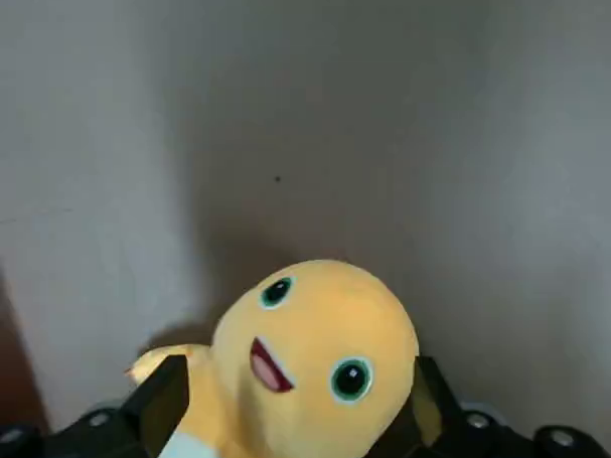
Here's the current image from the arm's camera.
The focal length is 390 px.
How far do the arm's fingertips sit from the tan-orange doll? I need it in centimetres.
Answer:
2.7
